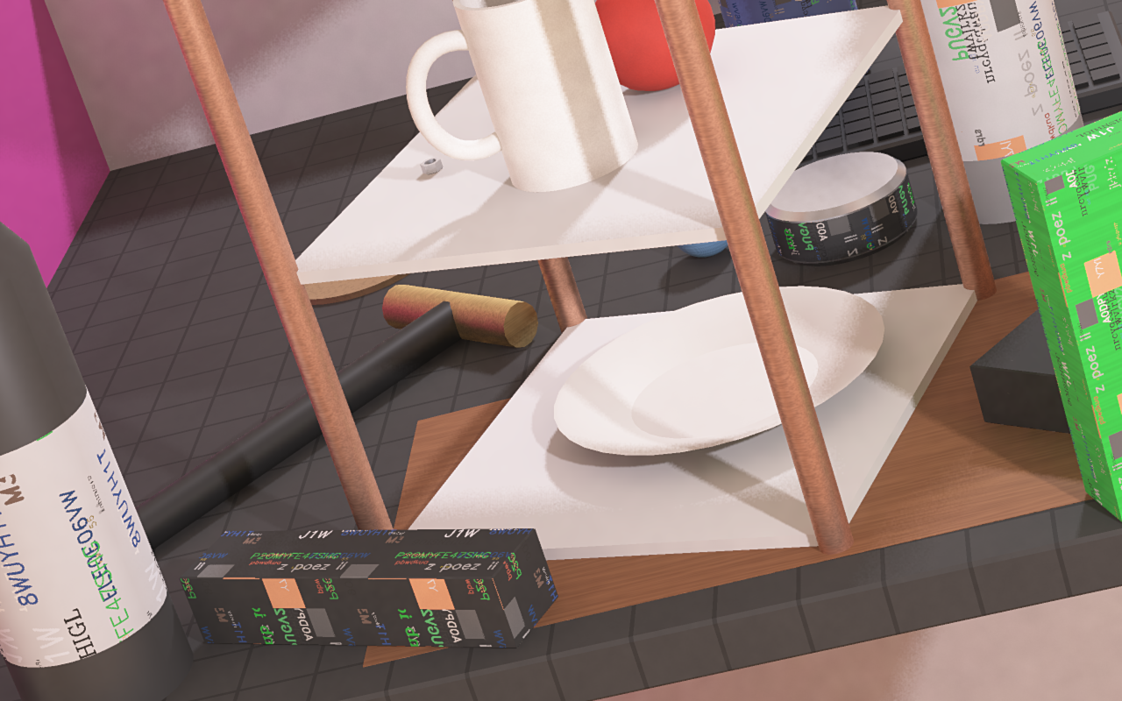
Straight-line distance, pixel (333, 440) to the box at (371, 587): 0.1m.
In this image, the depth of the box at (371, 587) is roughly 1.5m.
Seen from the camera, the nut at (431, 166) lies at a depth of 1.6m.
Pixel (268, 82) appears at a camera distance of 2.3m.
